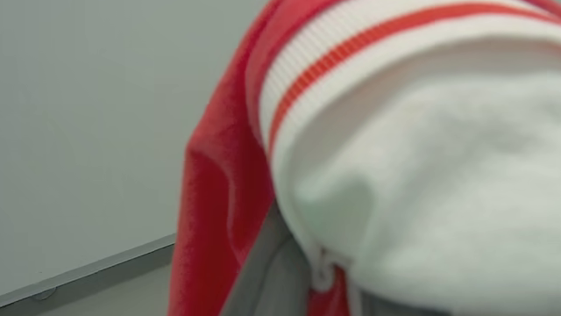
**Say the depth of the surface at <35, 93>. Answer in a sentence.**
In camera coordinates, the surface at <35, 93> has a depth of 55.2 centimetres.

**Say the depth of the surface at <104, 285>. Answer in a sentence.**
In camera coordinates, the surface at <104, 285> has a depth of 76.3 centimetres.

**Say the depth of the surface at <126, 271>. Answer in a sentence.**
In camera coordinates, the surface at <126, 271> has a depth of 78.5 centimetres.

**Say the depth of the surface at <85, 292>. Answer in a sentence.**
In camera coordinates, the surface at <85, 292> has a depth of 75.4 centimetres.

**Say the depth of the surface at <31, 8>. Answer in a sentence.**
In camera coordinates, the surface at <31, 8> has a depth of 50.7 centimetres.

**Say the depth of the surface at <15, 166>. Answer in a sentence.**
In camera coordinates, the surface at <15, 166> has a depth of 58.1 centimetres.

